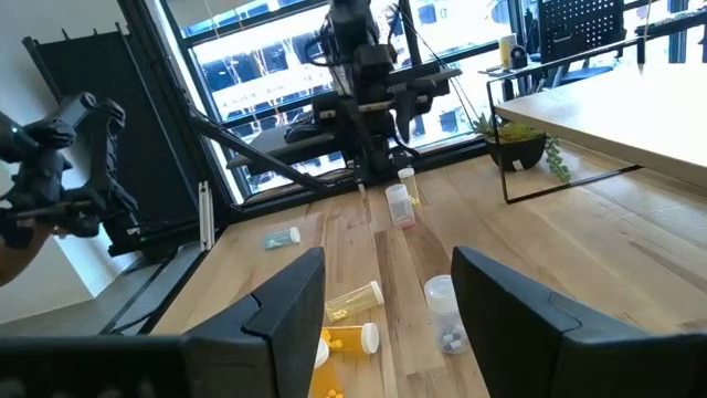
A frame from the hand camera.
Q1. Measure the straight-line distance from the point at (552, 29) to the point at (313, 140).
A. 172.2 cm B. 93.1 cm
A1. A.

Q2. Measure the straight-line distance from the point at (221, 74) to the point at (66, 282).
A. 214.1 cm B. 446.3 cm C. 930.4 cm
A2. A.

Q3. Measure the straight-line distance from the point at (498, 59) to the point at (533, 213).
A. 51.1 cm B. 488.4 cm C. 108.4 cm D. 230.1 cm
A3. D.

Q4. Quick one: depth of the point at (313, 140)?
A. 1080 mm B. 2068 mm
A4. A.

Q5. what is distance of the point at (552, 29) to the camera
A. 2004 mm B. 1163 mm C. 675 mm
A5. A.

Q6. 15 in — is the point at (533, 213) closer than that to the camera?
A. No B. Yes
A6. A.

